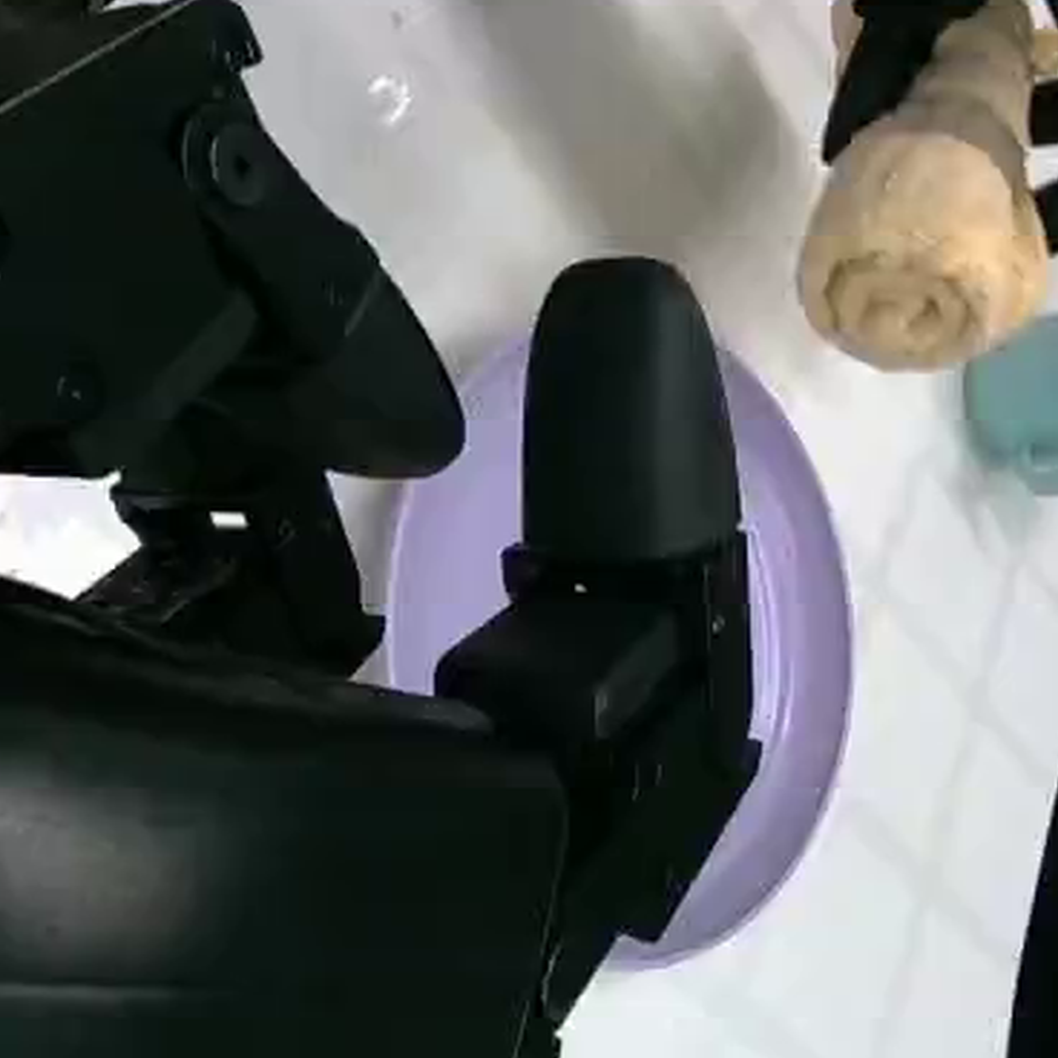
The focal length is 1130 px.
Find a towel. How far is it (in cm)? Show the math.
Position in the image: (924, 260)
Edges: (877, 123), (1047, 269)
Span in pixels = sqrt((1047 - 877)^2 + (269 - 123)^2) = 224 px
Actual span ≈ 6.5 cm
Depth = focal length * actual span / span in pixels = 1130 * 6.5 / 224 = 32.8 cm
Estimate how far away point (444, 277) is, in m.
0.327
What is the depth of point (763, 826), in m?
0.360
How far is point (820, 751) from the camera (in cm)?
37.3
